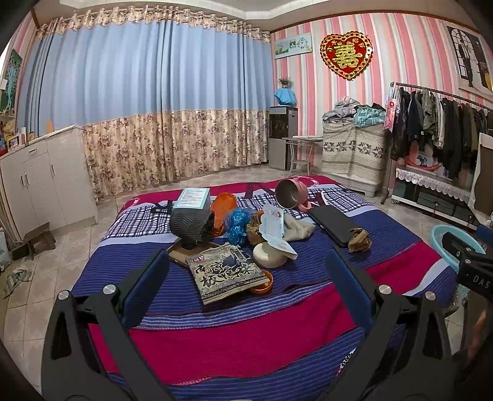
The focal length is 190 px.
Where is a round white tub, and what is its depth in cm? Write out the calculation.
Location: (268, 255)
Endpoints: (253, 248), (282, 265)
Span in pixels = √((282 - 253)² + (265 - 248)²) = 34 px
True span ≈ 5.7 cm
Distance from the camera = focal length × true span / span in pixels = 190 × 5.7 / 34 = 31.9 cm
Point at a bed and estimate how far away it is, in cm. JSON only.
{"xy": [233, 332], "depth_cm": 19.1}
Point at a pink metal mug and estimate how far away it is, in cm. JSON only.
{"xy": [291, 192], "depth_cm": 48.5}
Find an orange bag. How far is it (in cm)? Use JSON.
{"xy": [222, 204], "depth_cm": 46.2}
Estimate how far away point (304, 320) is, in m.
0.20
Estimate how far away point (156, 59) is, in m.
1.75
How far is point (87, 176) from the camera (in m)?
1.38
